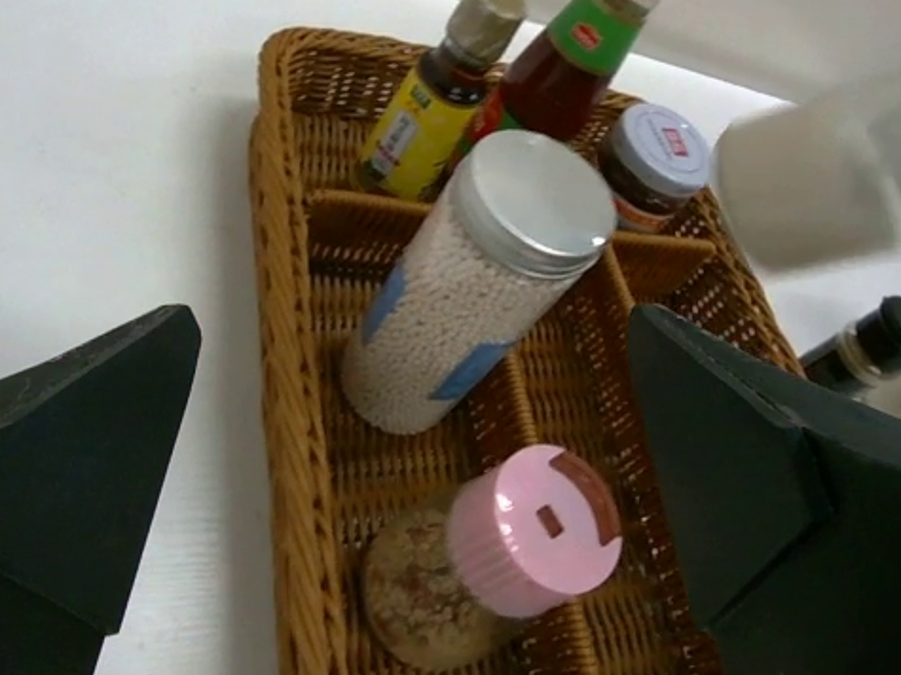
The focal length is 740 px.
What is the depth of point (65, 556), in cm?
9.9
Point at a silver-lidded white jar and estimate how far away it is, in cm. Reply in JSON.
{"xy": [475, 275], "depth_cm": 25.6}
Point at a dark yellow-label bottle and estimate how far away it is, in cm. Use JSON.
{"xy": [439, 107], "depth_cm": 35.0}
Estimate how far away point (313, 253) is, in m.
0.379
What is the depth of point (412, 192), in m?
0.393
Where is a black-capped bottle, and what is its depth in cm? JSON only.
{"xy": [873, 344], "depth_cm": 41.4}
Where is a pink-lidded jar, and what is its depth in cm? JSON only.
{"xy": [532, 531], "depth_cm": 22.7}
